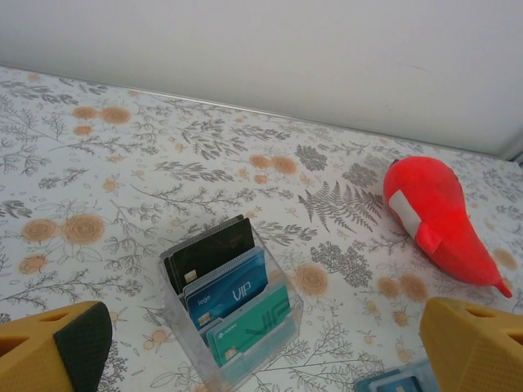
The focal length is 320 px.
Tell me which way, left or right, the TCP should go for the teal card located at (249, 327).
left
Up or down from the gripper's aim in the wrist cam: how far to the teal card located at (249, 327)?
down: 15.7cm
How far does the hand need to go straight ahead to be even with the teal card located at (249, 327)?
approx. 13.9cm
